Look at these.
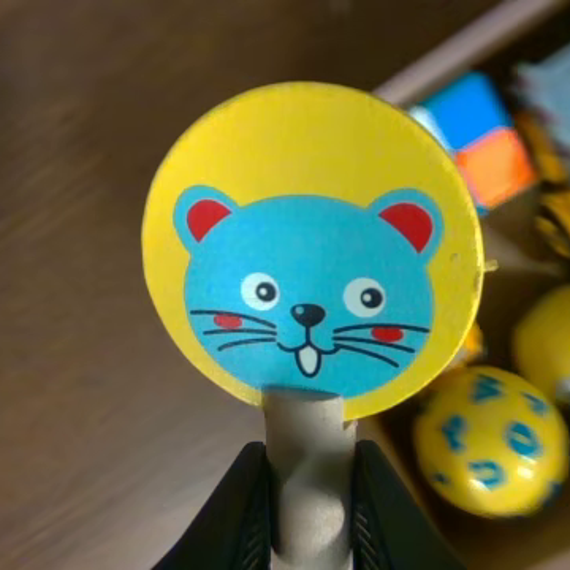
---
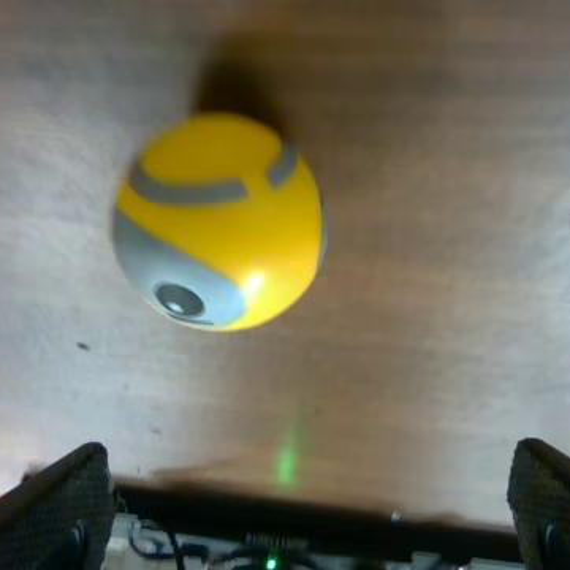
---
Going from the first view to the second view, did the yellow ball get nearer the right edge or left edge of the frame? Left edge
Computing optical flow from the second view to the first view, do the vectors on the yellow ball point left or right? Right
